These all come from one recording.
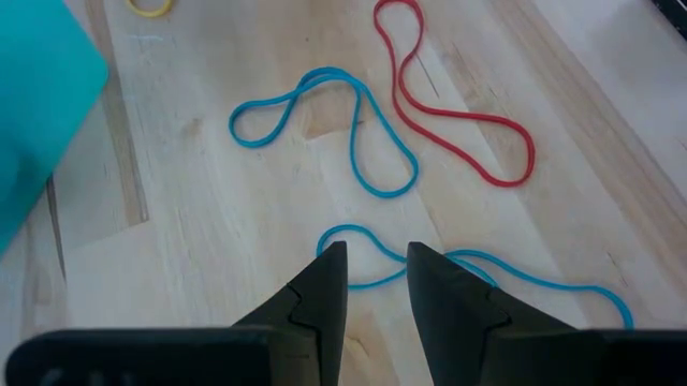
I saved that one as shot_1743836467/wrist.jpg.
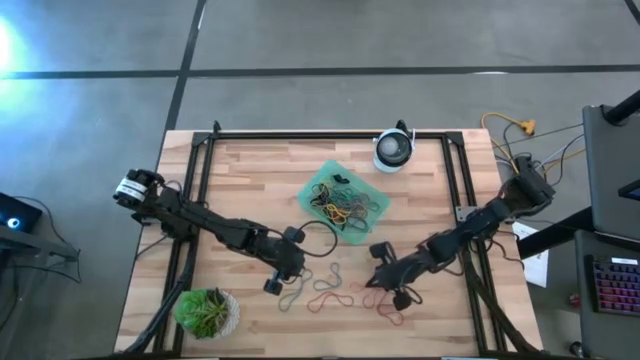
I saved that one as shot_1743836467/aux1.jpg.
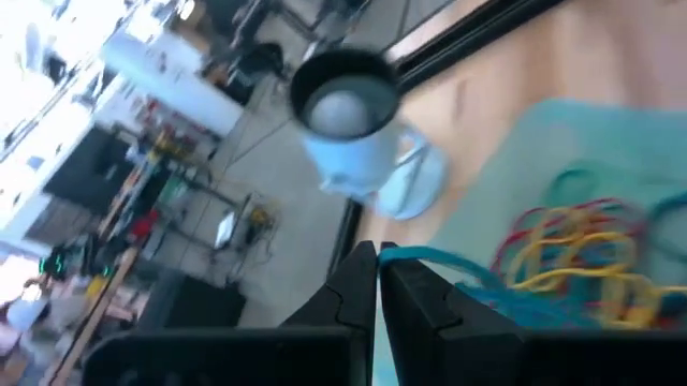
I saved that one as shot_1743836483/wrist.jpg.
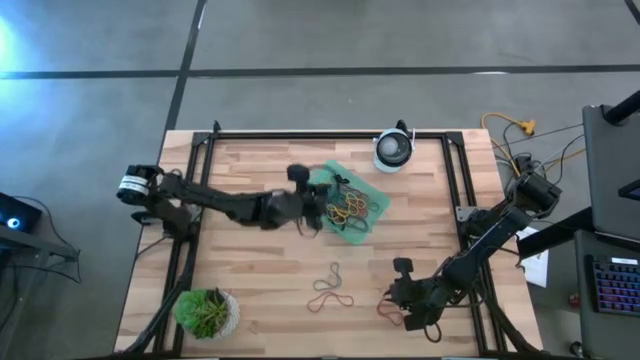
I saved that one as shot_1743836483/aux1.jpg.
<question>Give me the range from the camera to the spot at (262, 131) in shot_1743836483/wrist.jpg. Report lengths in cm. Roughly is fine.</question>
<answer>about 449 centimeters</answer>
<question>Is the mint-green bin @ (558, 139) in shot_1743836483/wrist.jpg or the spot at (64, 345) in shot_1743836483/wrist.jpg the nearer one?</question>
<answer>the mint-green bin @ (558, 139) in shot_1743836483/wrist.jpg</answer>
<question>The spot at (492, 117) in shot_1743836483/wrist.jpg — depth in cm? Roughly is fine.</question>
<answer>about 40 centimeters</answer>
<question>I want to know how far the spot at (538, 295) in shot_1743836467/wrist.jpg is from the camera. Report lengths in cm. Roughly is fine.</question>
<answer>about 16 centimeters</answer>
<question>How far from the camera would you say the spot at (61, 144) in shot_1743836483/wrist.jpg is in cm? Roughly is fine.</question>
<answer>about 381 centimeters</answer>
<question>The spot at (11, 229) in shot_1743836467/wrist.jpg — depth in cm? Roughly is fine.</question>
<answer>about 17 centimeters</answer>
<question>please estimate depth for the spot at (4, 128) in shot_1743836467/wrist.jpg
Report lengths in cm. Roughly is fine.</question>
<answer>about 15 centimeters</answer>
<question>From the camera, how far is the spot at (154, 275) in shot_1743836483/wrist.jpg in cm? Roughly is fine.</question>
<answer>about 286 centimeters</answer>
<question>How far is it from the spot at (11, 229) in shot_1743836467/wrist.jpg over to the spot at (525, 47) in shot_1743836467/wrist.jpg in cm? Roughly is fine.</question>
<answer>about 29 centimeters</answer>
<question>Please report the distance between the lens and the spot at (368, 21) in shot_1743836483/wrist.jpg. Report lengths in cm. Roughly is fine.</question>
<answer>about 383 centimeters</answer>
